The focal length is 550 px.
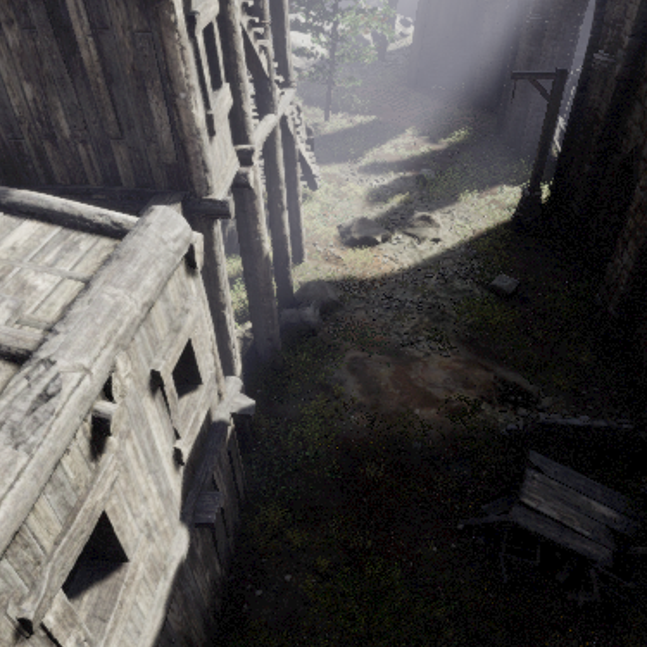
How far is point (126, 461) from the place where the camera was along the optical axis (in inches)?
193

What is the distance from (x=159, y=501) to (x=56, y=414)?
87.1 inches

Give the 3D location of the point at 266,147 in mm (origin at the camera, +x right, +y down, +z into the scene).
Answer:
(-1233, -3787, 12206)

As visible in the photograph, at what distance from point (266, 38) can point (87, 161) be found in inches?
196

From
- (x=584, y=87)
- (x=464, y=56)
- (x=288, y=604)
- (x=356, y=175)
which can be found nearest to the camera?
(x=288, y=604)

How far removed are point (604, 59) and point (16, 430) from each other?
17.2 m

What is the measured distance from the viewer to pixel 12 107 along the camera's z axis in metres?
7.66

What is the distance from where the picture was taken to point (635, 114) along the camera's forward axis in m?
14.4

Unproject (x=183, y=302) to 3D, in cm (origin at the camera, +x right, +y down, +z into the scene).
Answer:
(-157, -22, 623)

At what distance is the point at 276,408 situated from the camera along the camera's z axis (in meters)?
11.8

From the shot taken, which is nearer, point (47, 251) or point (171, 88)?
point (47, 251)

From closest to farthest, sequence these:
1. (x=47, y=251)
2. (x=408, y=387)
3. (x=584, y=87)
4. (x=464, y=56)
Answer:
(x=47, y=251) → (x=408, y=387) → (x=584, y=87) → (x=464, y=56)

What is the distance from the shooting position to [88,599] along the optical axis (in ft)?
15.3

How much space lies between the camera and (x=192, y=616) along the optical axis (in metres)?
6.59

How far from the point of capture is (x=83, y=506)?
13.4 feet

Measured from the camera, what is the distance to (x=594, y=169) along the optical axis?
53.6 feet

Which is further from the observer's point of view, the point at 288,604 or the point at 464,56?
the point at 464,56

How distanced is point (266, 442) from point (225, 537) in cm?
275

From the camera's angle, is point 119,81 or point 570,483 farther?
point 570,483

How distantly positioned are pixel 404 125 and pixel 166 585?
24551mm

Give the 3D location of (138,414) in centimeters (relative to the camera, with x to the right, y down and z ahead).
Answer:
(-171, 86, 510)

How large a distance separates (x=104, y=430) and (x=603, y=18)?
728 inches

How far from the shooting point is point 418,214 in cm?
1836
